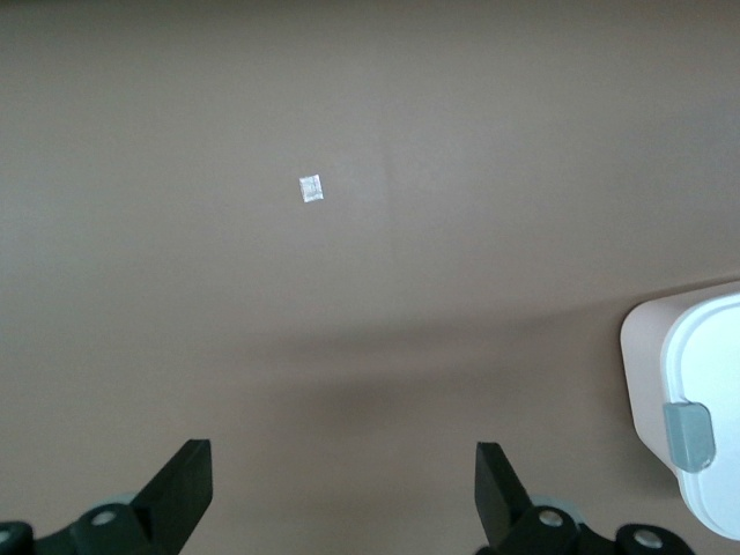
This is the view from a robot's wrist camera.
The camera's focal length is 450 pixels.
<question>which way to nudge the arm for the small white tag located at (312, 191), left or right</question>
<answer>left</answer>
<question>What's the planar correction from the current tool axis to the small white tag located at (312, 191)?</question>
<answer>2.5 inches left and 5.4 inches up</answer>
